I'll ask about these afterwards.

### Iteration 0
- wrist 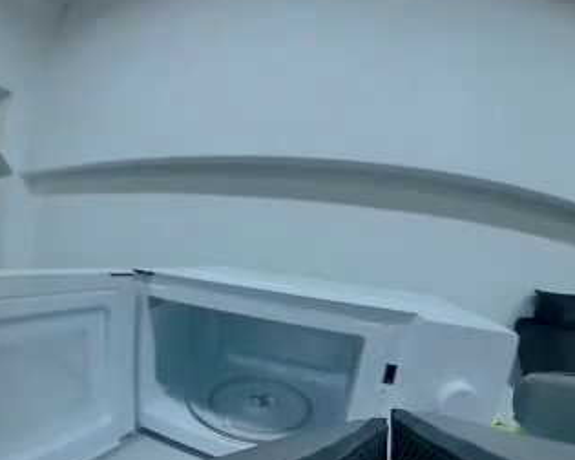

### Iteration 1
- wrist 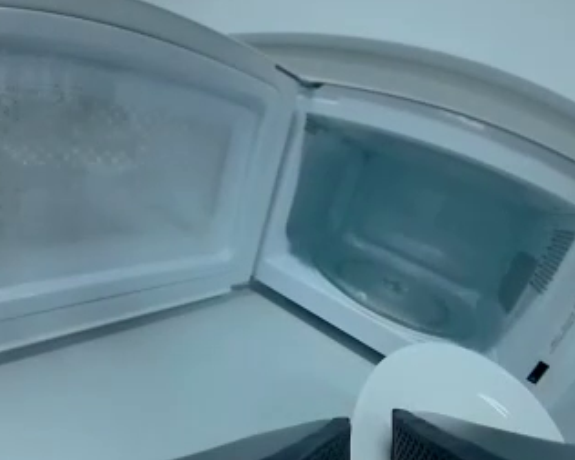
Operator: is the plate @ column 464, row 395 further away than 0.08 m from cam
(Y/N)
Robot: Y.
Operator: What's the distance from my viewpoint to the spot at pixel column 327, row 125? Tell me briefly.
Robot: The depth is 0.31 m.
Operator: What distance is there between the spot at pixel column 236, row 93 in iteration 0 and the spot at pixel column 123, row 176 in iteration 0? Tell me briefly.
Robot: 0.84 m
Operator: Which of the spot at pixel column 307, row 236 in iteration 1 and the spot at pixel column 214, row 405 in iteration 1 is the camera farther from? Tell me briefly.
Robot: The spot at pixel column 307, row 236 in iteration 1 is further away.
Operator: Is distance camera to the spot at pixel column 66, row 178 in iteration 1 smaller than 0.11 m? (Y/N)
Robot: N.
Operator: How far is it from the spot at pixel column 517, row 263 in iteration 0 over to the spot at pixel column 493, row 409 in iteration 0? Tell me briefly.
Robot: Looks like 1.33 m.
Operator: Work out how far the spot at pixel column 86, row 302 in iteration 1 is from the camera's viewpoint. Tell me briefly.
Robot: Estimated at 0.18 m.
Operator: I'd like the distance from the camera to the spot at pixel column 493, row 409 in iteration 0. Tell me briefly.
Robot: That's 0.20 m.
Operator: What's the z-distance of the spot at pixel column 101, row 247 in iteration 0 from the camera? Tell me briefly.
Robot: It's roughly 1.51 m from the lens.
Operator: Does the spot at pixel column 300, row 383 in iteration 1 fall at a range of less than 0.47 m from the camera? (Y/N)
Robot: Y.
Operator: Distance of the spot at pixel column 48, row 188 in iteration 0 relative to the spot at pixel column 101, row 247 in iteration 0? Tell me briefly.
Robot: roughly 0.76 m
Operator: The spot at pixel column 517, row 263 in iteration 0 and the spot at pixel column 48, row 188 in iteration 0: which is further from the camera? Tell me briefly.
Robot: The spot at pixel column 48, row 188 in iteration 0, it's more distant.
